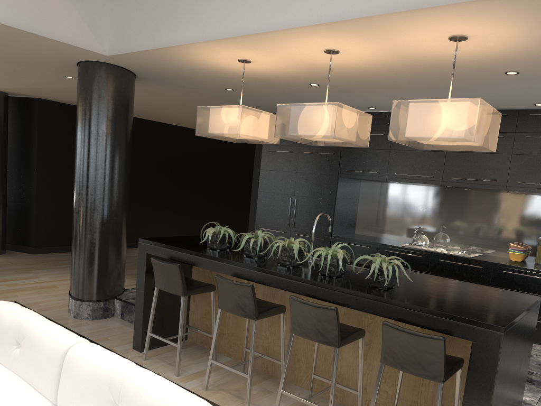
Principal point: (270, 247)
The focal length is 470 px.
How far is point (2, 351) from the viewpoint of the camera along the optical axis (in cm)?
272

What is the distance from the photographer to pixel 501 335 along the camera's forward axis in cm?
243

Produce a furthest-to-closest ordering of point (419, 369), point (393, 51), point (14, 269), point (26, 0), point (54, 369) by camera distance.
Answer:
point (14, 269) → point (26, 0) → point (393, 51) → point (419, 369) → point (54, 369)

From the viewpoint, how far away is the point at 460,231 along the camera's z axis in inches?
243

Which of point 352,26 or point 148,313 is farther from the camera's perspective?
point 148,313

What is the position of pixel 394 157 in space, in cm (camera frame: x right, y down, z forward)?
(159, -115, 598)

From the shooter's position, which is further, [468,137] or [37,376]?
[468,137]

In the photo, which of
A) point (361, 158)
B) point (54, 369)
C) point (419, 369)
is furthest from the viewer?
point (361, 158)

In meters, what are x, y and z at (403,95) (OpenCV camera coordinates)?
(1.43, -1.62, 4.99)

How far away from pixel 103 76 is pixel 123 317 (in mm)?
2591

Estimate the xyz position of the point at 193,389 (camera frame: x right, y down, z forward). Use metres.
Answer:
(-0.61, 1.14, 3.73)

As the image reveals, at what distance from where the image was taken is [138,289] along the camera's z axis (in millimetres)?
4347

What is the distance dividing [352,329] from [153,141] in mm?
7956

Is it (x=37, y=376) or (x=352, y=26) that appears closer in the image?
(x=37, y=376)

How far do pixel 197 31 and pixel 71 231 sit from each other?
20.5ft

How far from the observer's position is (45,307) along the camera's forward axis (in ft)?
17.8

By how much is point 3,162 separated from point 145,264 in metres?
5.22

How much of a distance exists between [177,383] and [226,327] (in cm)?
81

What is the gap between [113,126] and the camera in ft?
16.2

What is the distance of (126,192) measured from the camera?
17.5 ft

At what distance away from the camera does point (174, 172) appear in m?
10.6

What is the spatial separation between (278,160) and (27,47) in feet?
12.0

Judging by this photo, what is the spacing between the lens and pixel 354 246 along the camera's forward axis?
21.0 ft
